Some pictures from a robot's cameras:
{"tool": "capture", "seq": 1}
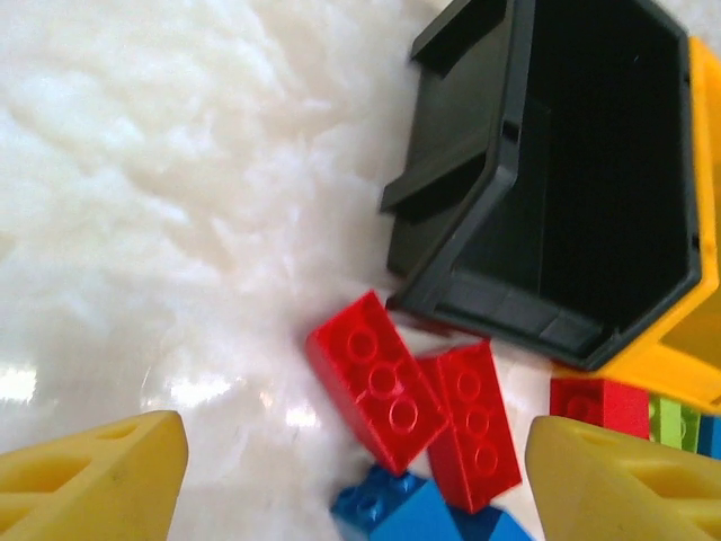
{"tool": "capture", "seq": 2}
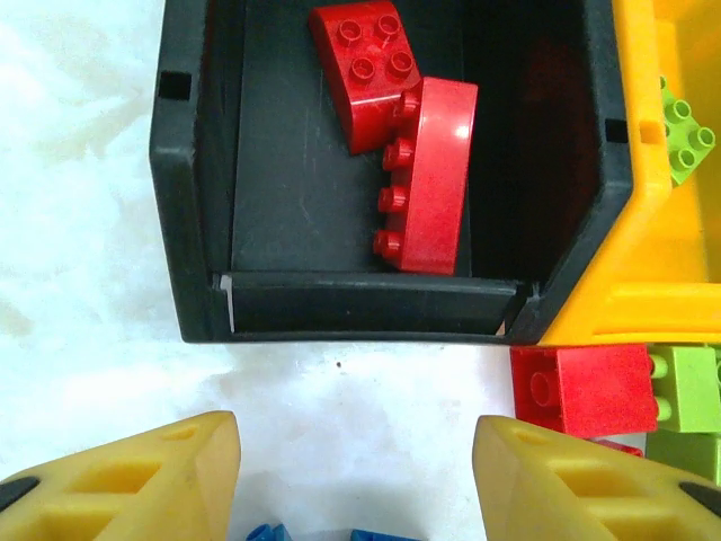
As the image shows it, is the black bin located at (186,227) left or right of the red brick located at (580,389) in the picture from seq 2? left
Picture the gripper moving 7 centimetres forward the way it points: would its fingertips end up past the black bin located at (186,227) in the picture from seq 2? Yep.
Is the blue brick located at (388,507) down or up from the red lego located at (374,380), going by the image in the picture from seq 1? down
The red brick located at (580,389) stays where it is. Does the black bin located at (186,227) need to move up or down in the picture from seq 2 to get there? down
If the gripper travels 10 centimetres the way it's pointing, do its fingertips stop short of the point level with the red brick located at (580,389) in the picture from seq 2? Nope.
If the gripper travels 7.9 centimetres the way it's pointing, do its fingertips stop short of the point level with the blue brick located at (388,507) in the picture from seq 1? Nope.
